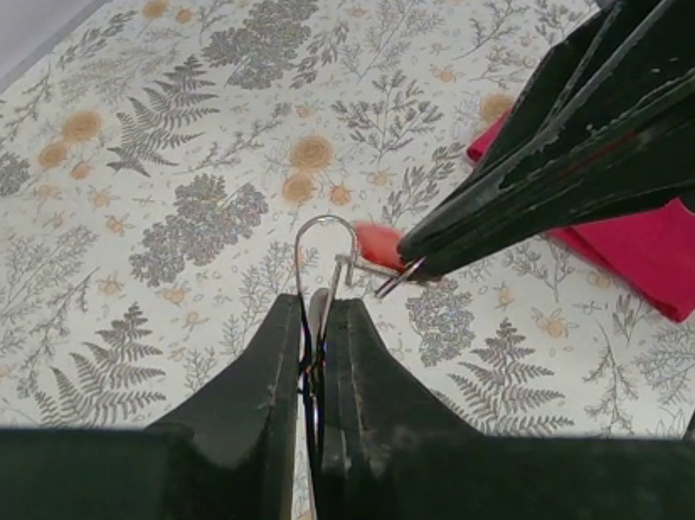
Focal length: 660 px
Taking the spot at pixel column 687, row 355 as the reference, the spot at pixel column 401, row 56 is farther away by 16.5 cm.
Taking the spot at pixel column 641, row 49 as the reference, the spot at pixel column 116, row 145 is farther away by 50.5 cm.
Taking the spot at pixel column 576, row 281 as the reference, the spot at pixel column 266, row 84 is farther away by 12.5 cm.
The depth of the spot at pixel column 608, row 424 is 47.0 cm.
As the crow flies, the spot at pixel column 576, row 281 to the spot at pixel column 401, row 56 is 28.8 cm.
